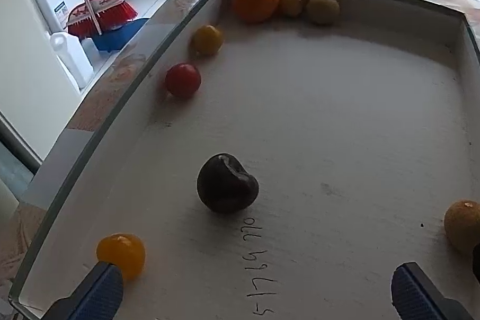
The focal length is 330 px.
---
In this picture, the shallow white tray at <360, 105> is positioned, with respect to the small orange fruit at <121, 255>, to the right.
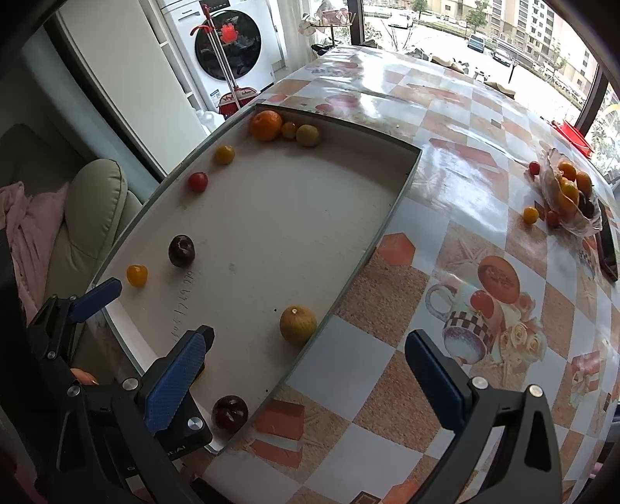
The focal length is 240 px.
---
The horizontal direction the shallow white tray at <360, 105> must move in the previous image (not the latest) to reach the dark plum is left.
